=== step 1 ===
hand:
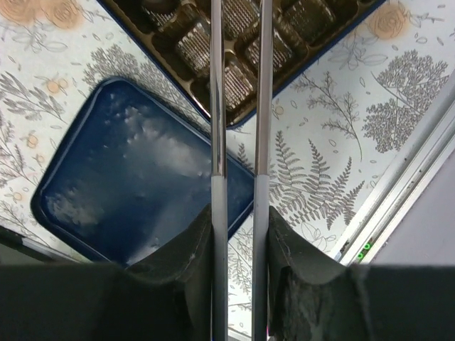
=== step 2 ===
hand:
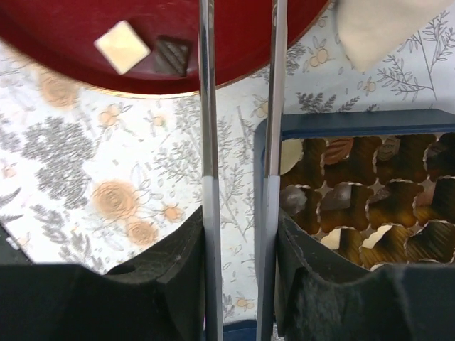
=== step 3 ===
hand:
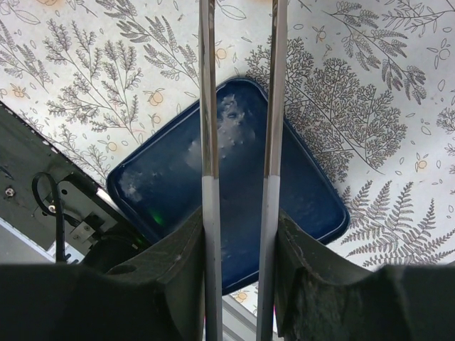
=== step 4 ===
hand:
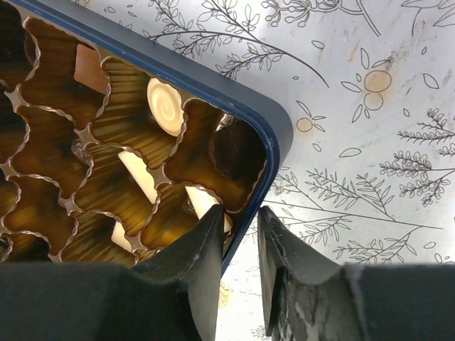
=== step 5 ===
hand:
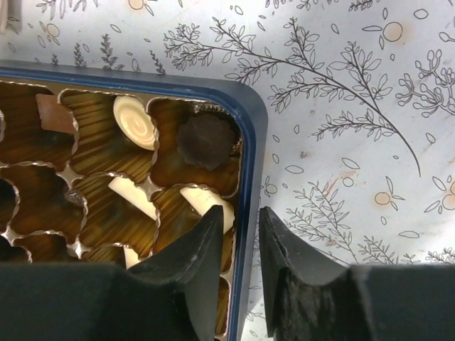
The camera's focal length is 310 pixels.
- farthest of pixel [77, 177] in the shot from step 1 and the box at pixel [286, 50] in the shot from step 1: Pixel [77, 177] in the shot from step 1
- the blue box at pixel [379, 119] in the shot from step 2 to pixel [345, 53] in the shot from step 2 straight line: 6.1 centimetres
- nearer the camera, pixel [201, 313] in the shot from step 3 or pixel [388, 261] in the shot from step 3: Pixel [201, 313] in the shot from step 3
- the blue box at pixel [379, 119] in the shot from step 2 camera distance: 23.4 centimetres
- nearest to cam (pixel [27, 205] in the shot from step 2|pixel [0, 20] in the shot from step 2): Pixel [0, 20] in the shot from step 2
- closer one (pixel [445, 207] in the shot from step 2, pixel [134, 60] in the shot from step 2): Pixel [134, 60] in the shot from step 2
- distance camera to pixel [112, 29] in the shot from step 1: 27.5 centimetres
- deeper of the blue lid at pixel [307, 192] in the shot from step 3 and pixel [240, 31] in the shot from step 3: The blue lid at pixel [307, 192] in the shot from step 3
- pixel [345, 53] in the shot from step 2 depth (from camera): 24.6 centimetres
